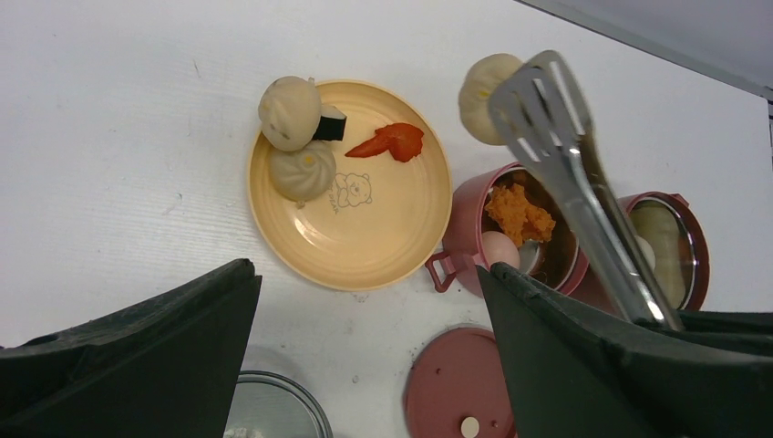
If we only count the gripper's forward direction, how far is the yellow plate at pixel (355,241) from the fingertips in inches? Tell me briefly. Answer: 5.9 in ahead.
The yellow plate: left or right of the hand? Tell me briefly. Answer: That's left.
